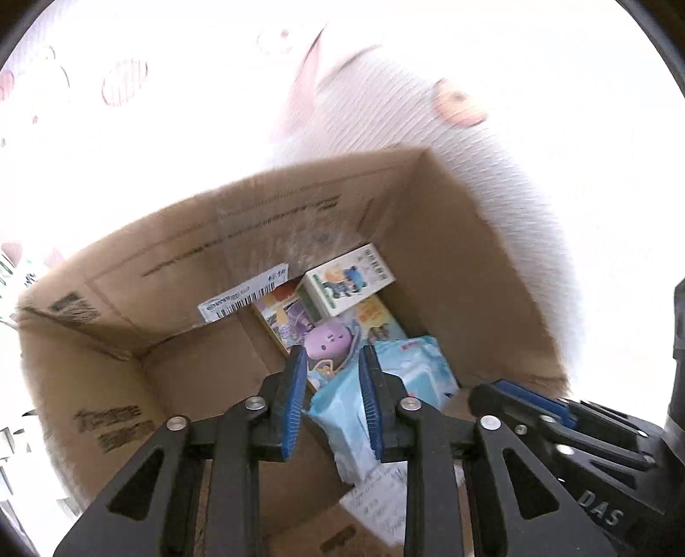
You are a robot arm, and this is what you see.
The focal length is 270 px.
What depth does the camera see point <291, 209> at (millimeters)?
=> Its depth is about 144 mm.
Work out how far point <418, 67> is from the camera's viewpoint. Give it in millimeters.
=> Close to 153 mm.
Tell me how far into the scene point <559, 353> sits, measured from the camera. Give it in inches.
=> Looks like 5.5 in.
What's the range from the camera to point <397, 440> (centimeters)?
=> About 6.5 cm from the camera.
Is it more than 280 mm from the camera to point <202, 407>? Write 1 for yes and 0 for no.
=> 0
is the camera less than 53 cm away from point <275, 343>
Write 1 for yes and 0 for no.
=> 1
